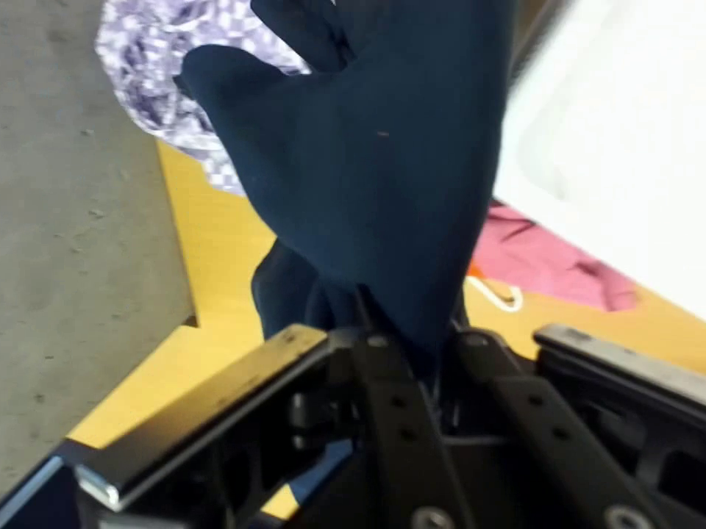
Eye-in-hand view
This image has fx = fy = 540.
measured distance the spot at pixel (650, 310) to the spot at pixel (151, 161) (m)	0.618
the spot at pixel (641, 488) depth estimate (m)	0.084
dist the spot at pixel (450, 234) to the spot at pixel (160, 23) (m)	0.539
the spot at pixel (631, 488)–the spot at pixel (137, 232) distance (m)	0.695
the spot at pixel (650, 310) observed depth (m)	0.591
the spot at pixel (137, 232) distance from viewpoint (m)	0.691
camera-to-spot at pixel (160, 23) distance (m)	0.558
